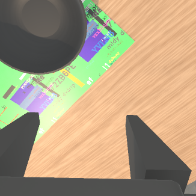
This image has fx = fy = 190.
Aligning the claw with the bowl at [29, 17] in the end effector's frame takes 10 cm left and 4 cm up.
Measured along the approach axis, the fingertips are short of the bowl by 20 cm.
